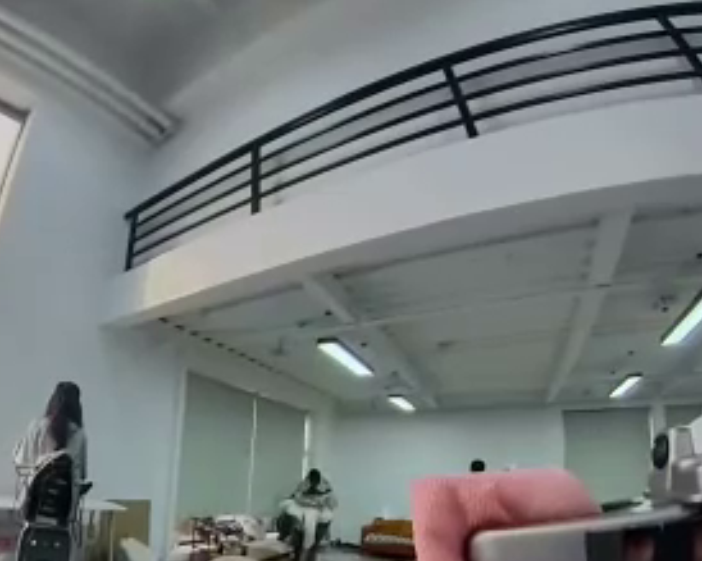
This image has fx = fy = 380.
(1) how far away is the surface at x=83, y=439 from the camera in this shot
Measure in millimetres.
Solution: 1693 millimetres
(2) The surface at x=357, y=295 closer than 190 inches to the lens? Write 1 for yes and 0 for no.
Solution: 1
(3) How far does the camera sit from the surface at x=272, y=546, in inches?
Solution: 150.6 inches
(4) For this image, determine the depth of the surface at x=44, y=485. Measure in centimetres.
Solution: 137.0 centimetres
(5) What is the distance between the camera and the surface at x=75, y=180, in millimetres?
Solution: 3289 millimetres
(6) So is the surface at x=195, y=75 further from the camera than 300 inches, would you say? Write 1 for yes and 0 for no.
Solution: 0
